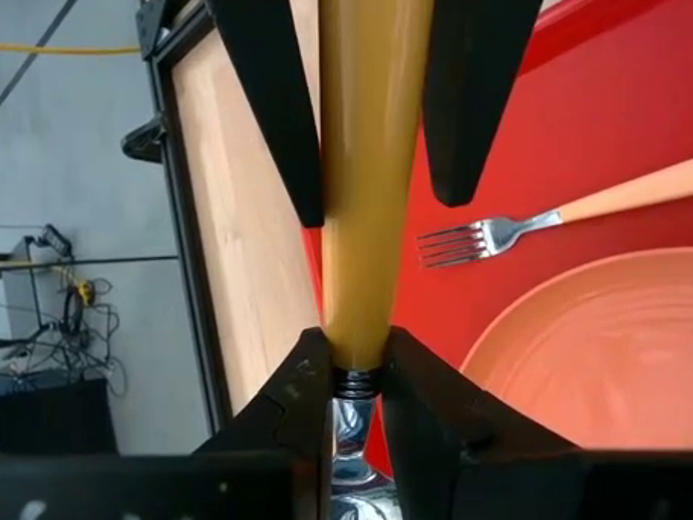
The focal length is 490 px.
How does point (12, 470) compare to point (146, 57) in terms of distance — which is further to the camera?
point (146, 57)

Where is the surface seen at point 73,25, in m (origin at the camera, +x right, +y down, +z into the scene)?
(-1.494, -1.287, 2.611)

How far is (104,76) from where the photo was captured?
2402 mm

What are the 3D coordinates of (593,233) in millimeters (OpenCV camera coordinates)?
(139, -15, 284)

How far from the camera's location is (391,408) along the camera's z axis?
9.0cm

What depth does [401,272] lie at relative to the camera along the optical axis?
0.36 m

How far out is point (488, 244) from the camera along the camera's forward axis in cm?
31.7

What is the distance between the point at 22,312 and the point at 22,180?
2.821ft

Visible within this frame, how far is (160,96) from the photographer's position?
527mm

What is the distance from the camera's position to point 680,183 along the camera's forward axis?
254 mm

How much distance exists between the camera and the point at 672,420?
25.4 cm

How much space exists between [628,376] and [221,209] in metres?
0.37

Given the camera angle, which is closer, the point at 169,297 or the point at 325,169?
the point at 325,169

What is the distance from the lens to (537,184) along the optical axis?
0.31 metres

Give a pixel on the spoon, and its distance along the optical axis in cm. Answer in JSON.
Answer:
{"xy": [360, 187], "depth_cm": 7.5}

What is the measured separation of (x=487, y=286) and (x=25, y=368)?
3.09 m

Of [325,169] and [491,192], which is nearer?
[325,169]

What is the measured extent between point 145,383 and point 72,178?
124.6 centimetres

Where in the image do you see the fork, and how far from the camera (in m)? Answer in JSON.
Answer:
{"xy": [588, 210], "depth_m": 0.279}
